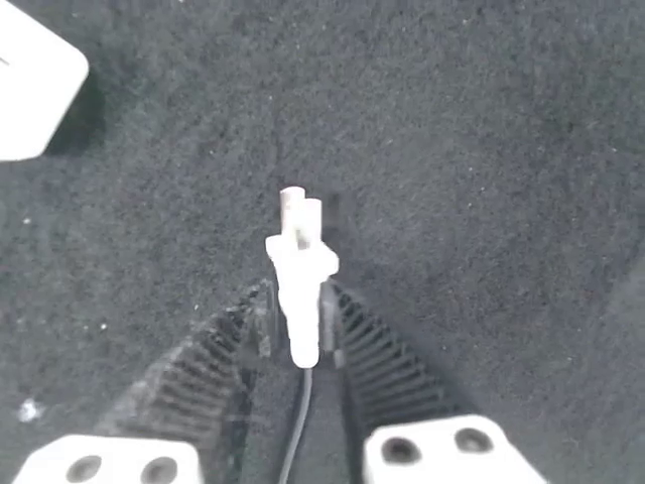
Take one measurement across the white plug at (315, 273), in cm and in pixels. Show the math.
Real size ~ 1.6 cm
Edges: (278, 282), (338, 268)
Size in the image = sqrt((338 - 278)**2 + (282 - 268)**2) = 62 px
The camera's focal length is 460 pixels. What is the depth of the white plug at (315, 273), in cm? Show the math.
Depth = focal length * real size / size in the image = 460 * 1.6 / 62 = 11.9 cm
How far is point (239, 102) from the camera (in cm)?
11.9
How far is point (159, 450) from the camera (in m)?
0.072
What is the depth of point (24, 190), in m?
0.118
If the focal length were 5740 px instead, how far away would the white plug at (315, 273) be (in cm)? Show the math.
Depth = focal length * real size / size in the image = 5740 * 1.6 / 62 = 148.1 cm
